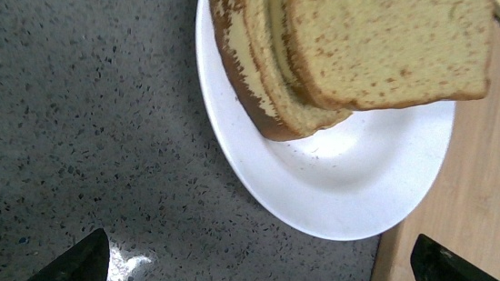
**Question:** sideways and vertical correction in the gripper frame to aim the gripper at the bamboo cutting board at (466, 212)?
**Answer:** 18.8 centimeters to the right; 10.0 centimeters down.

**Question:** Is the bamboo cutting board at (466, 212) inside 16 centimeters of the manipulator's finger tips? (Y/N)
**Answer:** N.

